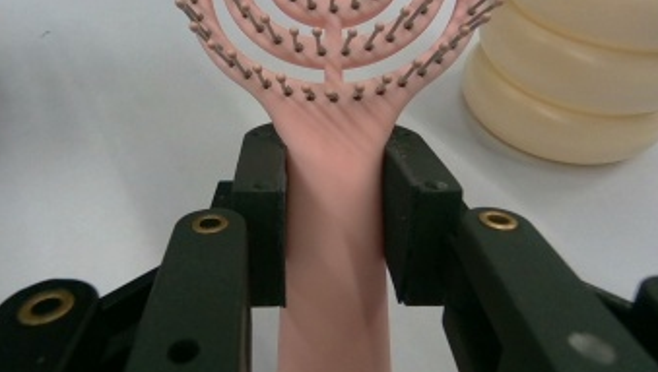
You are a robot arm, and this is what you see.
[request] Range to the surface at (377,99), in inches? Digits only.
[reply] 3.3
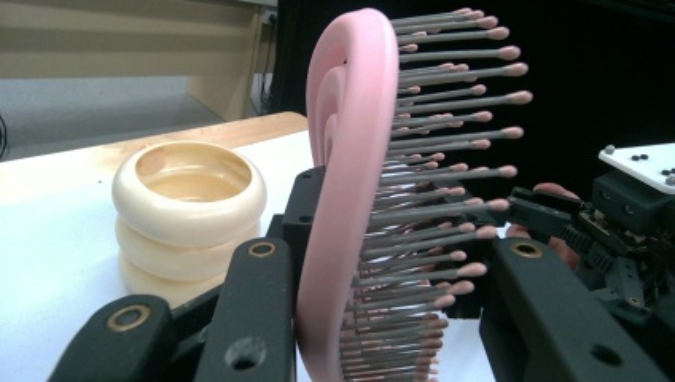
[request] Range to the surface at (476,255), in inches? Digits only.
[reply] 3.3
